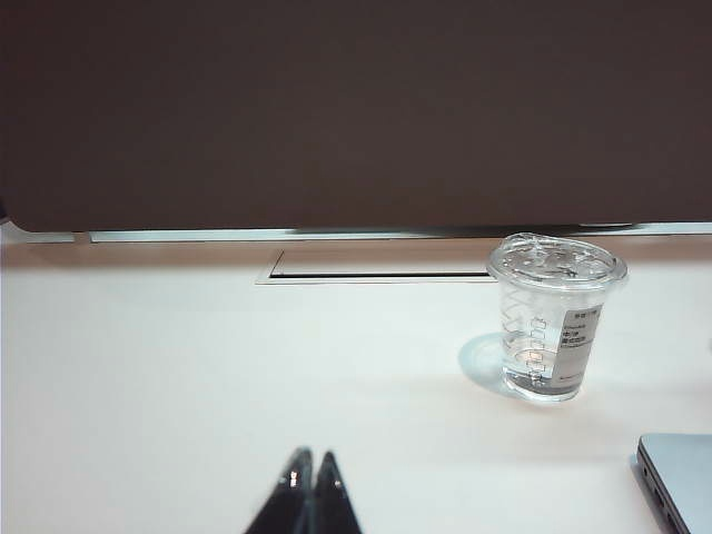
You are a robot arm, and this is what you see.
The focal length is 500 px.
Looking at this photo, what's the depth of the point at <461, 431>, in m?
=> Around 0.372 m.
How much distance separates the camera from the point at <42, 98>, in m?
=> Depth: 0.666 m.
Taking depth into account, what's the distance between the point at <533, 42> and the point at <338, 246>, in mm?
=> 363 mm
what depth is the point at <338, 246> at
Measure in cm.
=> I'd estimate 74.0 cm.
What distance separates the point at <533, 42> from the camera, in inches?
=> The camera is 24.0 in from the point at <533, 42>.
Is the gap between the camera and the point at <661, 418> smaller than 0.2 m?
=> no
